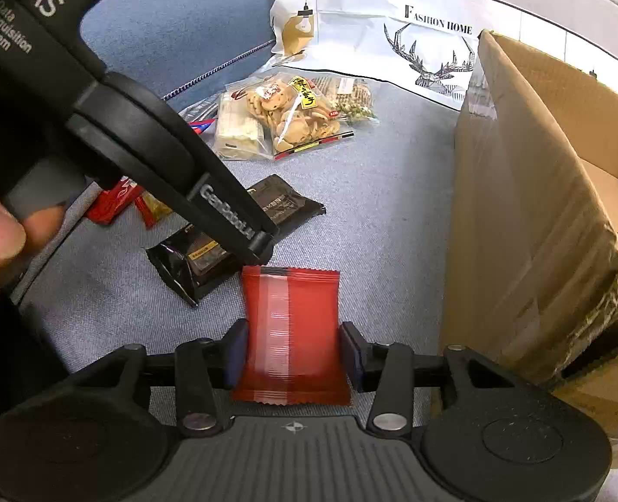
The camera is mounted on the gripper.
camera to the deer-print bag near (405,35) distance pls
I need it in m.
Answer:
About 0.458 m from the camera.
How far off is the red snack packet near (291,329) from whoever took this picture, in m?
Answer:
Estimated at 0.142 m.
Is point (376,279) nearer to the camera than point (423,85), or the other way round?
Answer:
Pretty sure it's point (376,279).
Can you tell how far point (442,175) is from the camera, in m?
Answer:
It's roughly 0.279 m from the lens.
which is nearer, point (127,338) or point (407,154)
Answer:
That's point (127,338).
